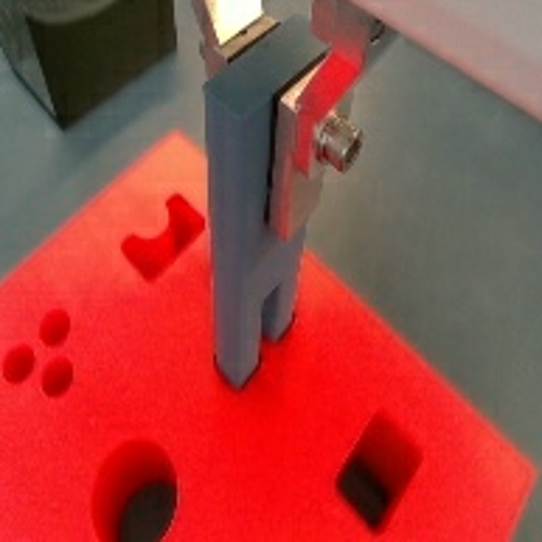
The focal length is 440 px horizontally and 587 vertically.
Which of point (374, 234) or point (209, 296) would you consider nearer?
point (209, 296)

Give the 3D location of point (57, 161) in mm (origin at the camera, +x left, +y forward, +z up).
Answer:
(162, 322, 62)

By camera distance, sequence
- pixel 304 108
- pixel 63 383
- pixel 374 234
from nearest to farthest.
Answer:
pixel 304 108 → pixel 63 383 → pixel 374 234

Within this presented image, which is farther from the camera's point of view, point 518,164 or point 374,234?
point 518,164

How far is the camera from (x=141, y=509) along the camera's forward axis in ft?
0.69

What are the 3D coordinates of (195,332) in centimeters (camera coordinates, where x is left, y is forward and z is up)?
(3.7, 21.0, -2.2)

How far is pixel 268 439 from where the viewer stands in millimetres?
189

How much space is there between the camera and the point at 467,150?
35.5 centimetres

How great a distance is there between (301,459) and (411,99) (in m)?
0.28

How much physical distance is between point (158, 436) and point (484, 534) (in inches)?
5.34

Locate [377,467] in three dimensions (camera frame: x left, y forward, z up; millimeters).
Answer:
(-53, 223, -74)

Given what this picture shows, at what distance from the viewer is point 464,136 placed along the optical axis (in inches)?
14.26

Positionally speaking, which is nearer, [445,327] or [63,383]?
[63,383]

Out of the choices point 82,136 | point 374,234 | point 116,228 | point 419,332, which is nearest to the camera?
point 116,228

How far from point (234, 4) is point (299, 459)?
134 millimetres

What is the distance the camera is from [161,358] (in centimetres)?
20.3

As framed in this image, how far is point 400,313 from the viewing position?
11.15 inches

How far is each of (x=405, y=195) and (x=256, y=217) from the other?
0.21m

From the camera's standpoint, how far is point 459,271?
11.87 inches

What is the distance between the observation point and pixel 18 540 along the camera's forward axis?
6.42 inches

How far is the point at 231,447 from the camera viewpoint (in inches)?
7.36

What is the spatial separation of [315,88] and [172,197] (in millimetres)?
155

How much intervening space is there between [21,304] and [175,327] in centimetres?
7.8
